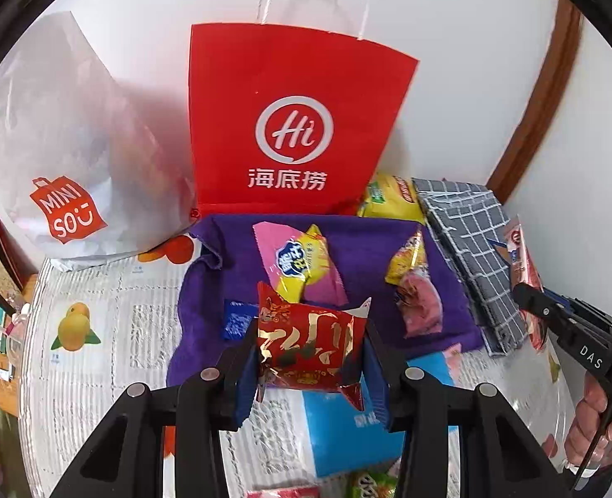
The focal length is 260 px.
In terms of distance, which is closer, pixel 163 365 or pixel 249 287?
pixel 163 365

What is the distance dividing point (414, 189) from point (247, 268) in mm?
333

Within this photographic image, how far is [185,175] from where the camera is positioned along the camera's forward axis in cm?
35.1

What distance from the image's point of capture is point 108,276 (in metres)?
0.261

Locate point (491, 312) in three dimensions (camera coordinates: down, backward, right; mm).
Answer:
(87, -285, 263)

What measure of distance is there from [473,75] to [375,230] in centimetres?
37.5

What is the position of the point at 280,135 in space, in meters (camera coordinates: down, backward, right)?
(-0.123, -0.258, -0.028)

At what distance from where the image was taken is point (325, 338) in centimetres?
9.5

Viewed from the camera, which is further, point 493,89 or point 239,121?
point 493,89

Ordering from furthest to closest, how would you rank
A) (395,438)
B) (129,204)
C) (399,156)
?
(399,156)
(129,204)
(395,438)

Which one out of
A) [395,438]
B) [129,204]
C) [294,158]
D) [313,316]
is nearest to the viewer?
[313,316]

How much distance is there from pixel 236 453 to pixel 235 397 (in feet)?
0.608

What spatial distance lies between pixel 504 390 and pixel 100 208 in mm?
567

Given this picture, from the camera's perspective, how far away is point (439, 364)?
0.683ft

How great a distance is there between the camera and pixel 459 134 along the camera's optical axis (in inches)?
17.05

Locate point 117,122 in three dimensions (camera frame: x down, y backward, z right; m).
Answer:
(-0.127, -0.177, -0.186)

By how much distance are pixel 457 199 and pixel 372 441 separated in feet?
1.467

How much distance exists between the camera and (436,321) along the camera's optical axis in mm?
273

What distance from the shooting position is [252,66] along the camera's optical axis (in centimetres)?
19.1

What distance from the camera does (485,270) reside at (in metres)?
0.360

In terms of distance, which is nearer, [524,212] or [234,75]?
[234,75]

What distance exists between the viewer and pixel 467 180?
1.774ft

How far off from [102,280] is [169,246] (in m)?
0.108
